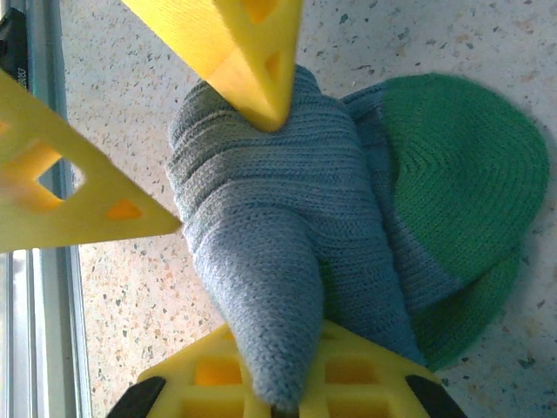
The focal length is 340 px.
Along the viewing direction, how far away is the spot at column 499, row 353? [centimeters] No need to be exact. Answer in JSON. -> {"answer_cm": 9}
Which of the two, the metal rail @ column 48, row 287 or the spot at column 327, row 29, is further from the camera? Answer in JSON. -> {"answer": "metal rail @ column 48, row 287"}
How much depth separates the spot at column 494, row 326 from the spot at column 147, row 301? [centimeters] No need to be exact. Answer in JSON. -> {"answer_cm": 7}
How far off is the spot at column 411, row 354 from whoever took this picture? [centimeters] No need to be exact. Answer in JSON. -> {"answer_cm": 9}
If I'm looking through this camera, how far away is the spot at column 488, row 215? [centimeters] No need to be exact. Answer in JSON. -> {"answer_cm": 9}
